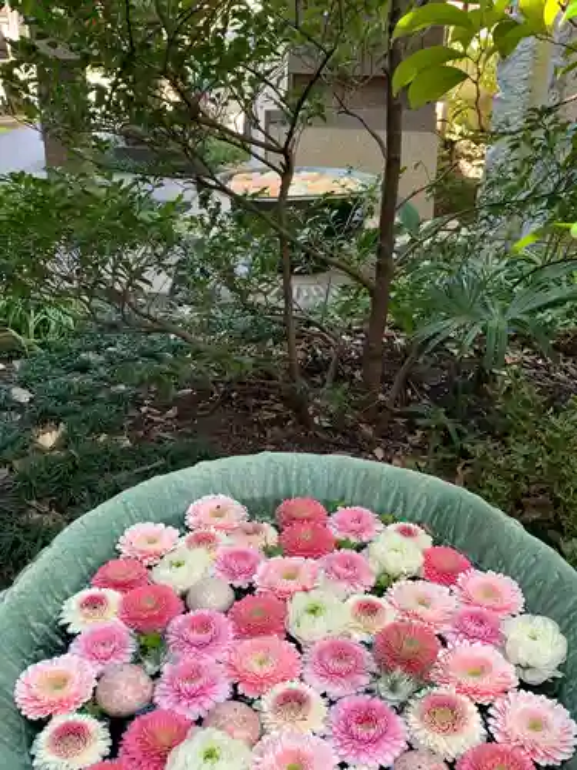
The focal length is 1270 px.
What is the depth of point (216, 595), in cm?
172.8
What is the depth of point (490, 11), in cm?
146.6
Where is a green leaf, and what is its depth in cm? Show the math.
Position in the image: (422, 63)
Opposite edges: (393, 79), (453, 48)
Span in the image = √((453 - 393)² + (79 - 48)²) = 68 px
Physical span ≈ 7.8 cm
Depth = focal length × physical span / span in the image = 1270 × 7.8 / 68 = 145.7 cm
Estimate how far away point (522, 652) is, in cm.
161.5
